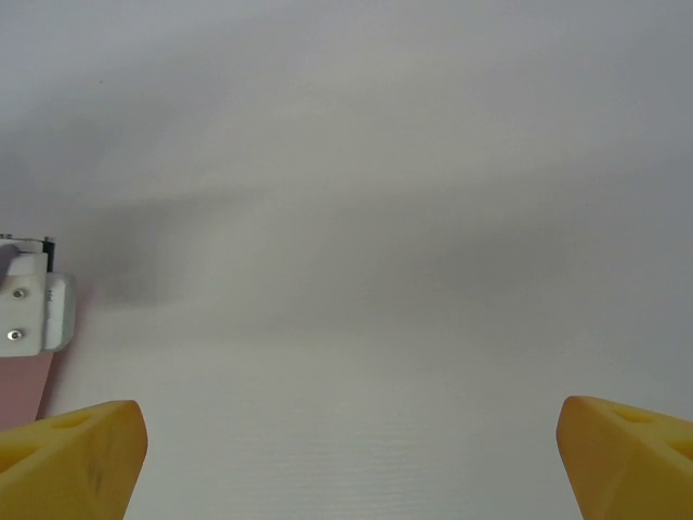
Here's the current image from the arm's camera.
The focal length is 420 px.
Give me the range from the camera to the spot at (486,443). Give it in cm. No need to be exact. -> 20
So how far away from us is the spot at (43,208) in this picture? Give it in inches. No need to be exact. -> 14
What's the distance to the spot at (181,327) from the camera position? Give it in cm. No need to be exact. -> 27
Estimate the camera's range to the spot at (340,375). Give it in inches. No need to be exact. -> 9
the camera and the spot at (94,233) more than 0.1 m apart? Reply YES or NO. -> YES
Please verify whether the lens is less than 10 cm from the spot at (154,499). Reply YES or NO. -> NO
